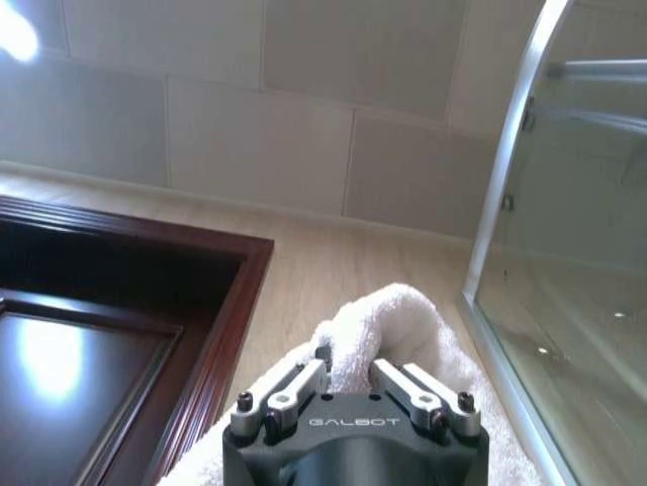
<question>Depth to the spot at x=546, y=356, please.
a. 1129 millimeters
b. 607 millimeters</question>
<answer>b</answer>
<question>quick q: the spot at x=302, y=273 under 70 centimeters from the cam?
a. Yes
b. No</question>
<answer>b</answer>
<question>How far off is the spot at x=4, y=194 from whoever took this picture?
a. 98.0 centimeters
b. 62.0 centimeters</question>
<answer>a</answer>
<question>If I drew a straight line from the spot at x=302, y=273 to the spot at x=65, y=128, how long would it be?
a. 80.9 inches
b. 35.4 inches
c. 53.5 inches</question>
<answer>b</answer>
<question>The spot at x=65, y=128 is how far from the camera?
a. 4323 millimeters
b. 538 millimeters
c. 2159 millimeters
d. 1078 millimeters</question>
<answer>d</answer>
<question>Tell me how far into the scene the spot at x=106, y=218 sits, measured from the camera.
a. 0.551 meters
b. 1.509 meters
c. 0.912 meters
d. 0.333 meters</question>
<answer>c</answer>
